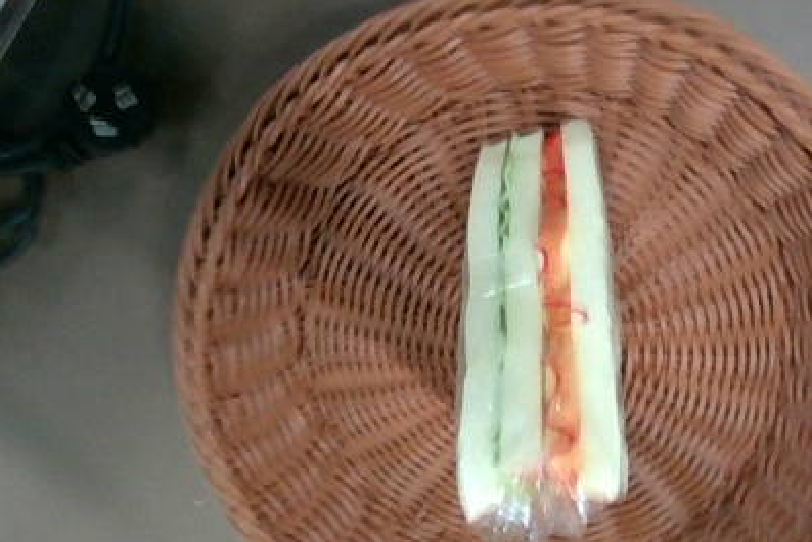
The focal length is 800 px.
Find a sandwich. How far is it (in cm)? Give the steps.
Location: (540, 330)
Opposite edges: (462, 339), (617, 328)
Span in the image = sqrt((617 - 462)^2 + (339 - 328)^2) = 155 px
Real span ≈ 5.3 cm
Depth = focal length * real span / span in the image = 800 * 5.3 / 155 = 27.4 cm
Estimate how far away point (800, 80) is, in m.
0.278
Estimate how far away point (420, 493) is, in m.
0.352
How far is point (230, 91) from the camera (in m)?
0.346
